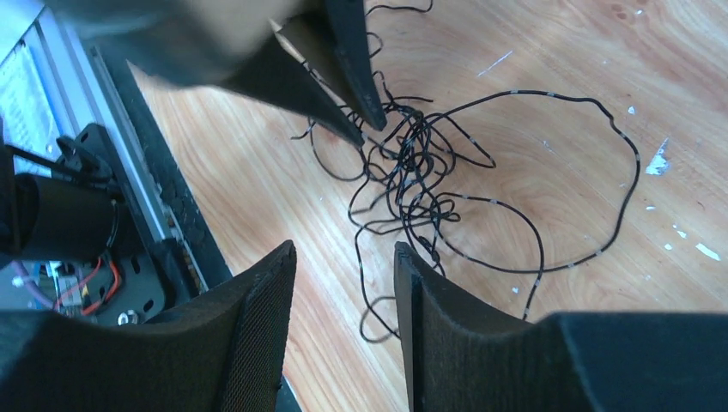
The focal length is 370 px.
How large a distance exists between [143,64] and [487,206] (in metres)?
0.17

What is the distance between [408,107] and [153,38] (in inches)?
6.70

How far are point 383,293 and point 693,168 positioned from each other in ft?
0.52

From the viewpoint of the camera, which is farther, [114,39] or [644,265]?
[644,265]

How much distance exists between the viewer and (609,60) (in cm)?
18.3

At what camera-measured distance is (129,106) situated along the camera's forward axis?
1.129 feet

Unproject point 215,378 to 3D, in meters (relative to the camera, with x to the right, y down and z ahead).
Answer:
(-0.027, 0.032, 0.068)

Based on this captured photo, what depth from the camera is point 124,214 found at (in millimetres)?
293

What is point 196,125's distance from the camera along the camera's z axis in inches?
11.52

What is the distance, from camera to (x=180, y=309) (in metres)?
0.08

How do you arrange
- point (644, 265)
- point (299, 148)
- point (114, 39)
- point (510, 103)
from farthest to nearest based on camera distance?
point (299, 148)
point (510, 103)
point (644, 265)
point (114, 39)

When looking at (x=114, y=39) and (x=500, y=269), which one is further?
(x=500, y=269)

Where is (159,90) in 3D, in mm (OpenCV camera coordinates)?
(-176, -99, 320)

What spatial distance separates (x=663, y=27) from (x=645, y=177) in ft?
0.24

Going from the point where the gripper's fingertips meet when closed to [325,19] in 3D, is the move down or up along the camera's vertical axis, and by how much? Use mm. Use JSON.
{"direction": "up", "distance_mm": 75}

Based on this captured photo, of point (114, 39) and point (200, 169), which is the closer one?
point (114, 39)

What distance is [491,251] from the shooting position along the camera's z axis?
0.621 feet

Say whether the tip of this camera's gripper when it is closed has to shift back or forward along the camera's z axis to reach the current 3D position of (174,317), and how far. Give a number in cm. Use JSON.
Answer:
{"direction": "back", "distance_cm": 7.4}

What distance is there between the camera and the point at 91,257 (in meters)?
0.28

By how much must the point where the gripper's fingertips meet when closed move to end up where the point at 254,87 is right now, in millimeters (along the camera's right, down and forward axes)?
(-24, -52, -46)

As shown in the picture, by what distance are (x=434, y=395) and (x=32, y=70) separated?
54.4 centimetres

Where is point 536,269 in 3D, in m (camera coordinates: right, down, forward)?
(0.086, 0.032, 0.179)

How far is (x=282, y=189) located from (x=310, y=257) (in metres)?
0.05

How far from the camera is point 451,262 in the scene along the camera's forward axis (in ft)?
0.64

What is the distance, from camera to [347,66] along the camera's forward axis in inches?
5.21

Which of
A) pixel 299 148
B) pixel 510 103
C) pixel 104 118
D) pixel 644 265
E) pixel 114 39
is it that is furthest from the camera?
pixel 104 118

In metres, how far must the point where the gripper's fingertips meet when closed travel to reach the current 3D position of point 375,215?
0.07
